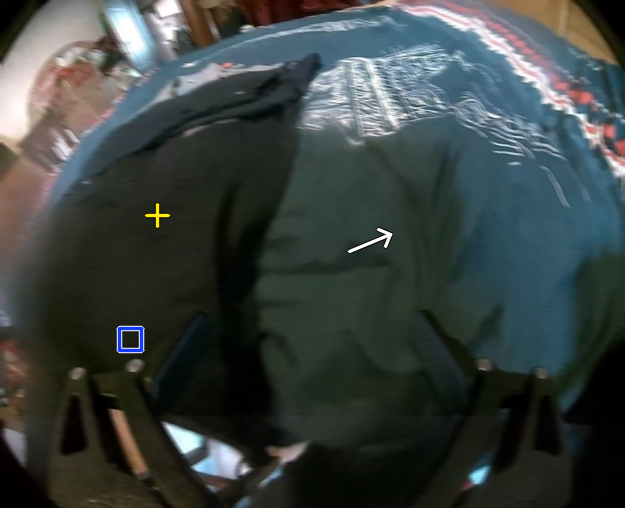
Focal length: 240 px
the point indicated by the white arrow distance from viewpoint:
15 cm
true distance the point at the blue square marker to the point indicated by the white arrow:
20 cm
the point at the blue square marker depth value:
14 cm
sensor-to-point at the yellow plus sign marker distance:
19 cm
